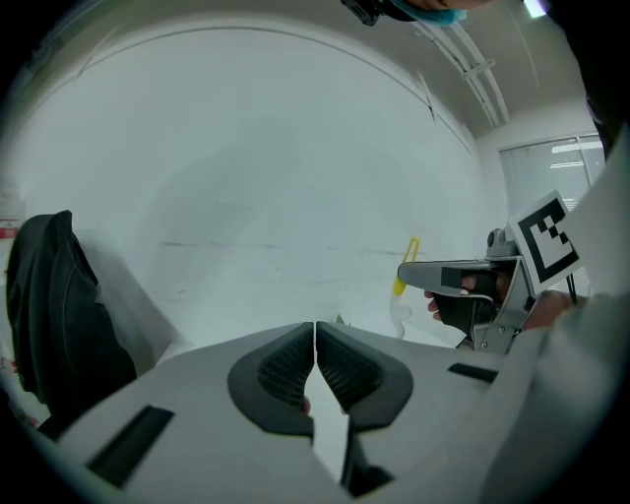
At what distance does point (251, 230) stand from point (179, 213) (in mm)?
209

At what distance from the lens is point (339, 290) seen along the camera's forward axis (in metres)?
0.502

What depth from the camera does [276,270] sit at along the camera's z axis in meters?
0.422

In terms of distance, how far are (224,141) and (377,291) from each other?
74.3cm

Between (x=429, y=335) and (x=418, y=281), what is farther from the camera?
(x=429, y=335)

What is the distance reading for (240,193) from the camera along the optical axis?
14.52 inches

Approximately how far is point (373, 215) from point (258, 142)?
0.460 metres

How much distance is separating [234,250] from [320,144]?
43.2cm

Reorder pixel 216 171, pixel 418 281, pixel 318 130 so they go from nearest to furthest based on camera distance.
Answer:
1. pixel 418 281
2. pixel 216 171
3. pixel 318 130

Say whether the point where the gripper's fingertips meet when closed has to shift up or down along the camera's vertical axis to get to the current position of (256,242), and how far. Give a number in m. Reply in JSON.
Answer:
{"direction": "up", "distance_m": 0.076}

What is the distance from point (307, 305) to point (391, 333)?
373 millimetres

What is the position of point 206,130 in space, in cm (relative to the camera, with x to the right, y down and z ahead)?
(-32.4, -35.7, 30.8)

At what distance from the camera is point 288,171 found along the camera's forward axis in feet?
1.346

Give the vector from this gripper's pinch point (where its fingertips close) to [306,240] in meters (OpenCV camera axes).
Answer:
(-0.035, -0.084, 0.337)

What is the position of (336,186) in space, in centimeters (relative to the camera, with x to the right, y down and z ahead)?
(6.8, -21.4, 46.8)

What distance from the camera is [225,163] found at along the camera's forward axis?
345mm

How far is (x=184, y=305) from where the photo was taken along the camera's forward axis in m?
0.330

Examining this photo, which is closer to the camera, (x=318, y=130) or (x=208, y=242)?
(x=208, y=242)

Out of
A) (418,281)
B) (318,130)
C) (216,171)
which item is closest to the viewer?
(418,281)

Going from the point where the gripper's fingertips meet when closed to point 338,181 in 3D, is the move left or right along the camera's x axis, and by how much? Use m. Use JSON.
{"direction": "right", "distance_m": 0.067}

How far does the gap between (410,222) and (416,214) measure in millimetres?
71

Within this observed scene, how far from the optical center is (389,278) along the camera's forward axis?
58.6cm

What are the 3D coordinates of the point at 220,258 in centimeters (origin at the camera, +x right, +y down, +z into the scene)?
(-25.9, 2.0, 36.3)

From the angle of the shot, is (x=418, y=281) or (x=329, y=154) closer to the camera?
(x=418, y=281)

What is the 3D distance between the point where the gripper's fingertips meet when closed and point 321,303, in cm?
39.3

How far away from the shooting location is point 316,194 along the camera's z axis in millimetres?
447

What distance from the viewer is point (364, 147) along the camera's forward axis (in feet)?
1.643
